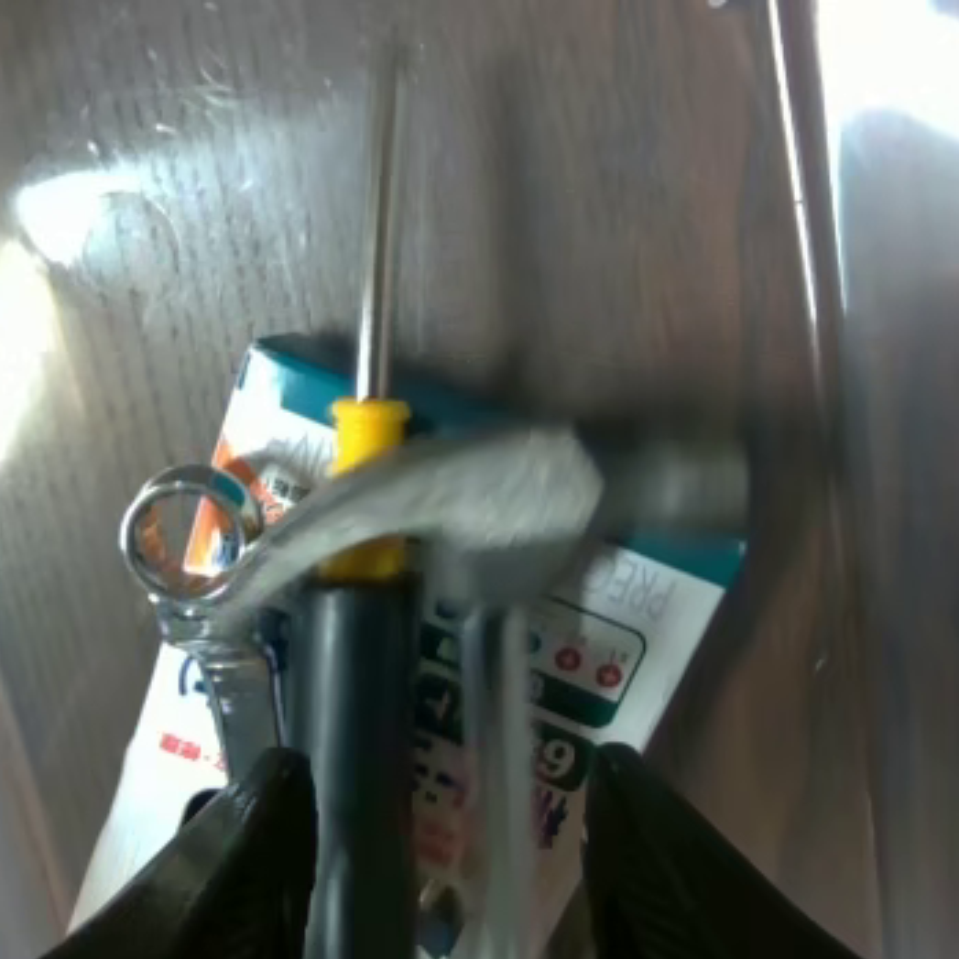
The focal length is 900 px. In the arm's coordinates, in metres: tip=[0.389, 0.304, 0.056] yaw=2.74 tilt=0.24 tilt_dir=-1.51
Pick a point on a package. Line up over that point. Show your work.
Package: at (616, 627)
Going straight down, the gripper lands at: (454, 709)
Offset right in the picture ≈ 0.021 m
Offset up in the picture ≈ 0.012 m
Picture right, in the arm's axes = (cos(yaw), sin(yaw)) = (cos(2.74), sin(2.74)) = (-0.920, 0.391)
Picture up, in the arm's axes = (-sin(yaw), cos(yaw)) = (-0.391, -0.920)
Move = offset right · picture right + offset up · picture up = 0.021 · (-0.920, 0.391) + 0.012 · (-0.391, -0.920) = (-0.024, -0.003) m
Target = tip + move = (0.389, 0.304) + (-0.024, -0.003) = (0.365, 0.301) m
Distance to move = √((-0.024)² + (-0.003)²) = 0.024 m
Already lined up (within 0.02 m)? 0.024 ≥ 0.02, so no
